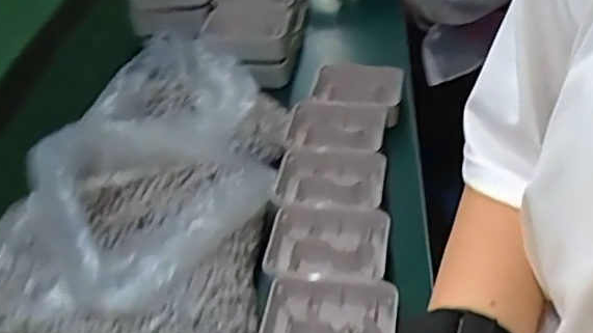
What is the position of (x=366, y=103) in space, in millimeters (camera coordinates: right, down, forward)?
(98, -89, 814)

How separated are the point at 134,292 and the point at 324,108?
379mm

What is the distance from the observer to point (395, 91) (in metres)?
0.82

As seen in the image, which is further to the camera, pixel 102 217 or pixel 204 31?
pixel 204 31

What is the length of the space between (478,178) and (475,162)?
0.034 feet

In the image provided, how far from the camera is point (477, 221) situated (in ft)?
1.12

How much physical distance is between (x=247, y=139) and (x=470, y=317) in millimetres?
490

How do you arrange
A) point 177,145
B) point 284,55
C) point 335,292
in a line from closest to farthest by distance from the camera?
point 335,292 < point 177,145 < point 284,55

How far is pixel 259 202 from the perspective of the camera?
0.65 m

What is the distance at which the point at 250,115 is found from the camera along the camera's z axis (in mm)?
744

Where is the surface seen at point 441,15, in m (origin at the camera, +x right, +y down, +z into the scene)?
(0.257, -0.268, 1.011)

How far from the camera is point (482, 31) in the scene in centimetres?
117.5

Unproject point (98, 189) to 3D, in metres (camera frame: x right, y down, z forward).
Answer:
(-0.221, 0.026, 0.671)

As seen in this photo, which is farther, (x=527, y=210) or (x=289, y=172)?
(x=289, y=172)

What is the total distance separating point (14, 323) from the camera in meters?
0.51

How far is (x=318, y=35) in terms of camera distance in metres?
1.02

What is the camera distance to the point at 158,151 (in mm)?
686

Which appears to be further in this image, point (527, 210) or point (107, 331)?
point (107, 331)

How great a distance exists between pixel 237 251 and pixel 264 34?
41.9 cm

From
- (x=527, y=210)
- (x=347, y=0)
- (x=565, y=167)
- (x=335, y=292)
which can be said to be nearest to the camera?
(x=565, y=167)

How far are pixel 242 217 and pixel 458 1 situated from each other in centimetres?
62.4

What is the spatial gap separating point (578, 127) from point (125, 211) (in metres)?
0.55

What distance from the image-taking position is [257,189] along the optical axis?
0.65m
